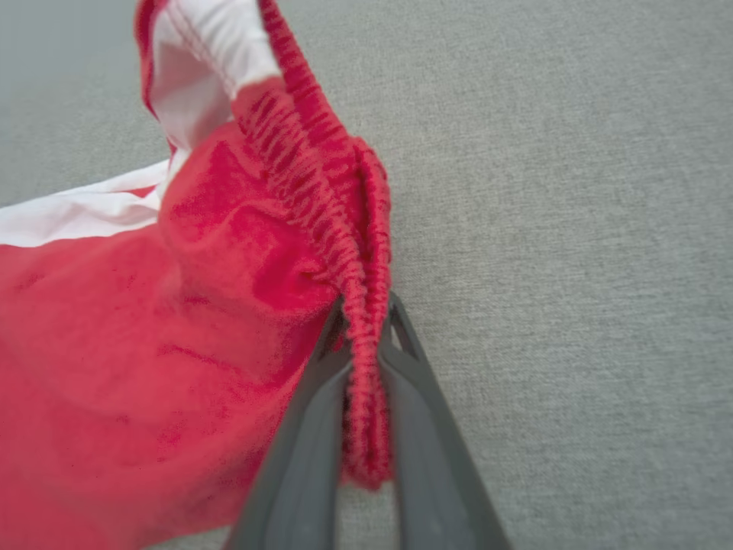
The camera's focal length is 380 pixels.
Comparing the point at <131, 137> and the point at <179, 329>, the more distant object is the point at <131, 137>.
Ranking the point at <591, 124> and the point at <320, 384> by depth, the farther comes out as the point at <591, 124>.
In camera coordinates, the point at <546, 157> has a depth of 16.7 cm.
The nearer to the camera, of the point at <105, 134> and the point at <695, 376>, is the point at <695, 376>.
